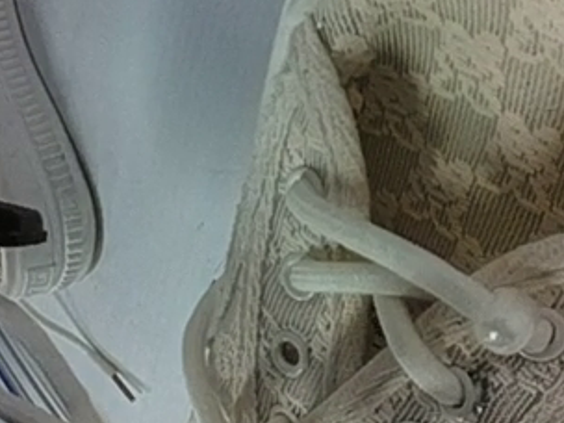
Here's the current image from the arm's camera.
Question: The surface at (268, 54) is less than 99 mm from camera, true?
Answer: No.

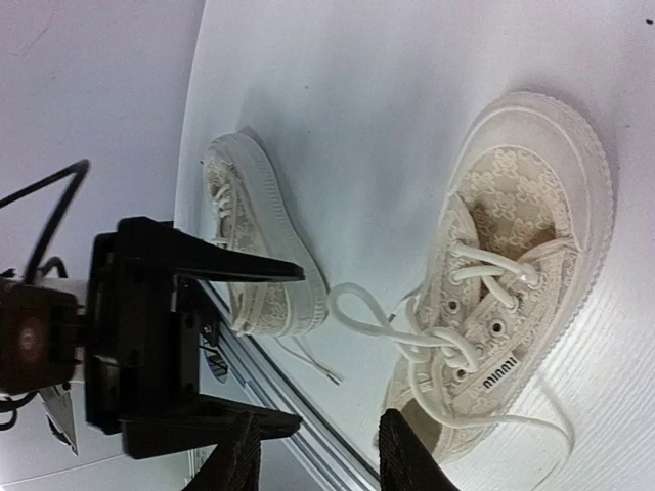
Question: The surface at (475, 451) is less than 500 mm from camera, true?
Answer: Yes.

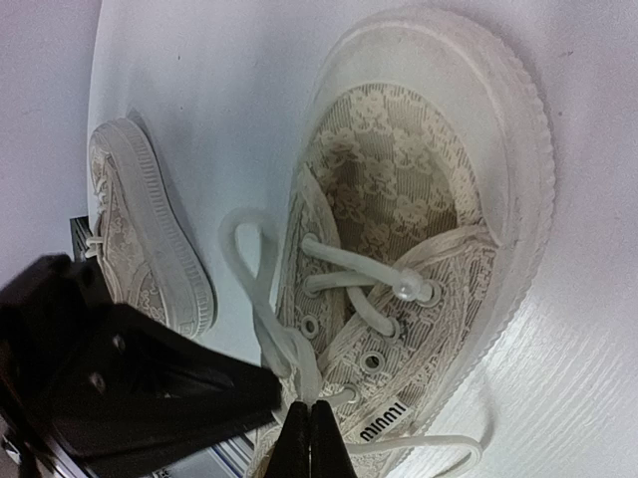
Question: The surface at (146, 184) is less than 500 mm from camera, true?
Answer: Yes.

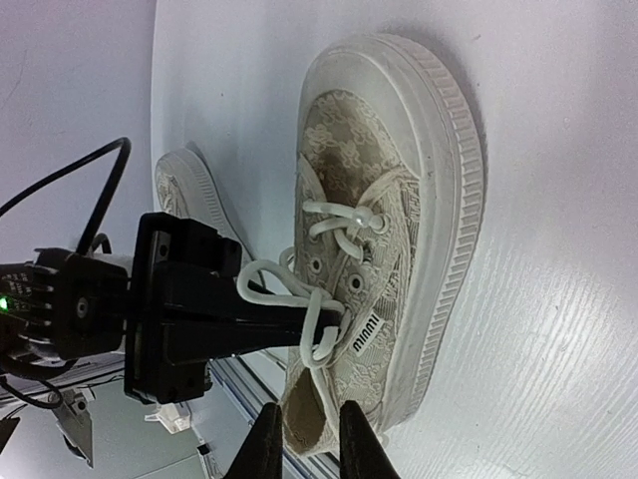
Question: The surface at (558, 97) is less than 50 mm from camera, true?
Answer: No.

